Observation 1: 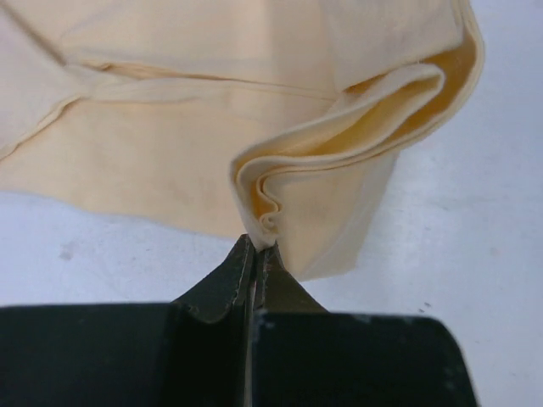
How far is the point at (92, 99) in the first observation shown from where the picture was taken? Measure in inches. 11.3
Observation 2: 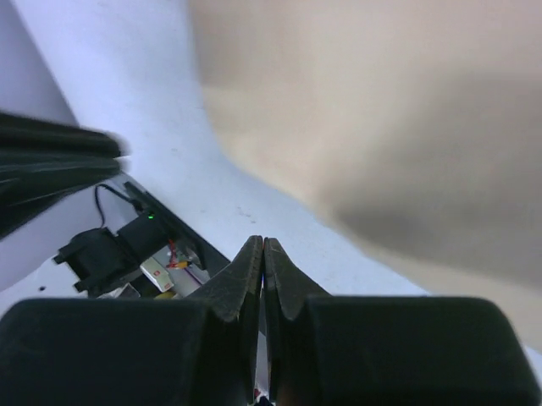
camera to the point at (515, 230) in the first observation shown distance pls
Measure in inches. 10.1
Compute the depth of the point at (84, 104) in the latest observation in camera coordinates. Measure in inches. 19.8
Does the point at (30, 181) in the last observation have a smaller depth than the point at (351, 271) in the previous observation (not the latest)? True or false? true
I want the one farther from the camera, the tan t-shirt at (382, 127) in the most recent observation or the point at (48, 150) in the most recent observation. tan t-shirt at (382, 127) in the most recent observation
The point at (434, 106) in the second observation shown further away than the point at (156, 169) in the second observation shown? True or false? false
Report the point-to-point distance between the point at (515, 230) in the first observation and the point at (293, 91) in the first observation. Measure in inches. 8.1
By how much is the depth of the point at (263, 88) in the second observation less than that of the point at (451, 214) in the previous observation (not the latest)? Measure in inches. 2.8
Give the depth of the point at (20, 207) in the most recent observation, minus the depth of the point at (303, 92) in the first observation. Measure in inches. -4.6
